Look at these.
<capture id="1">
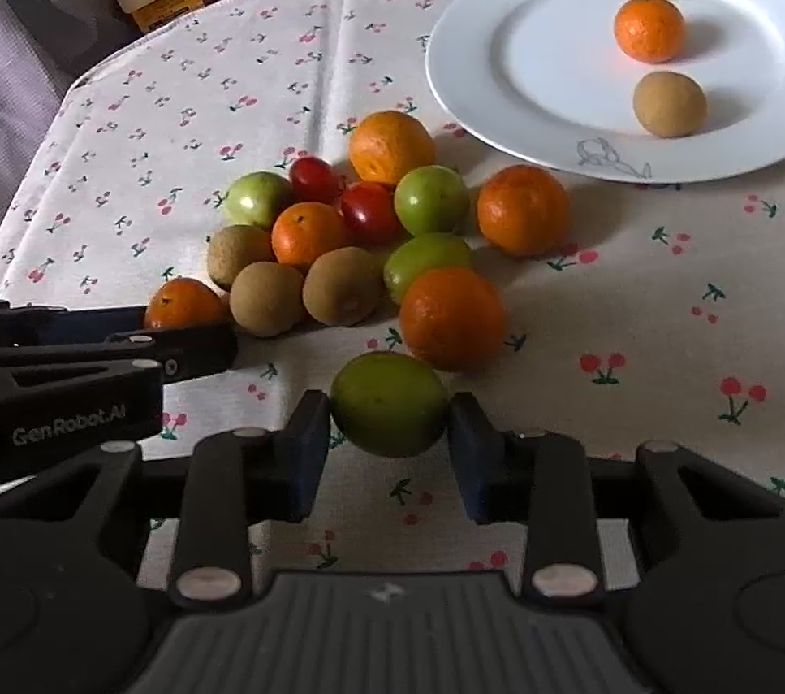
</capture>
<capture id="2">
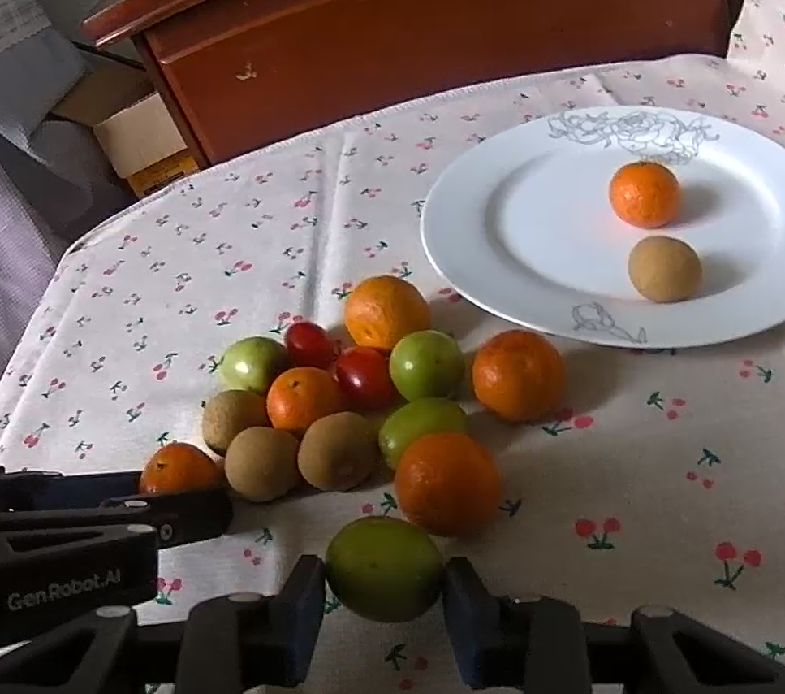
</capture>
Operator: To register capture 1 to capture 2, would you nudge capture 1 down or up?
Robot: down
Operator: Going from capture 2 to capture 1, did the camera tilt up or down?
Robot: down
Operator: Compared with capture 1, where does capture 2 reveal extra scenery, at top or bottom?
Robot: top
